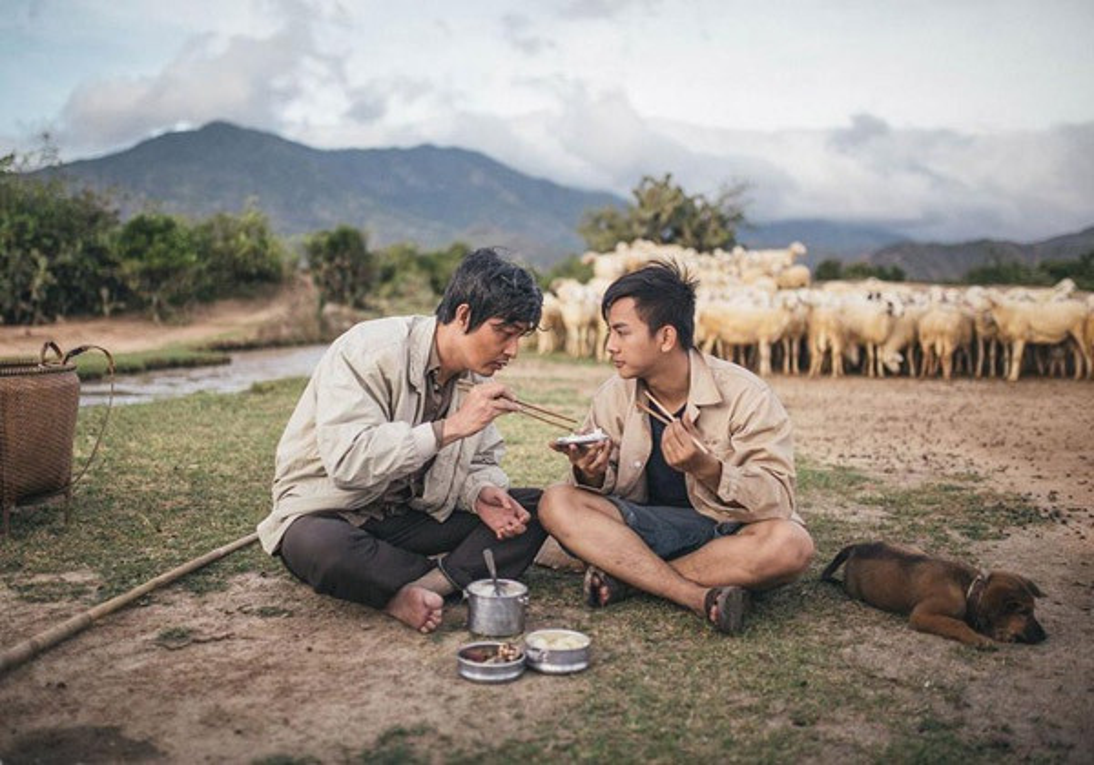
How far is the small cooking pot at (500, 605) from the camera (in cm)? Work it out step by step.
Endpoints: (465, 600), (529, 600)
True size ≈ 26.6 cm
Apparent size = 529 − 465 = 64 px
Focal length ≈ 960 px
Depth = focal length × true size / apparent size = 960 × 26.6 / 64 = 399.0 cm
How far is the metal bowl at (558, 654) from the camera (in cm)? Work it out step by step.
Endpoints: (524, 650), (592, 650)
True size ≈ 25.4 cm
Apparent size = 592 − 524 = 68 px
Depth = focal length × true size / apparent size = 960 × 25.4 / 68 = 358.6 cm
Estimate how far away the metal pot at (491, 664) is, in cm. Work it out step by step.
Endpoints: (456, 661), (525, 661)
True size ≈ 25.5 cm
Apparent size = 525 − 456 = 69 px
Depth = focal length × true size / apparent size = 960 × 25.5 / 69 = 354.8 cm
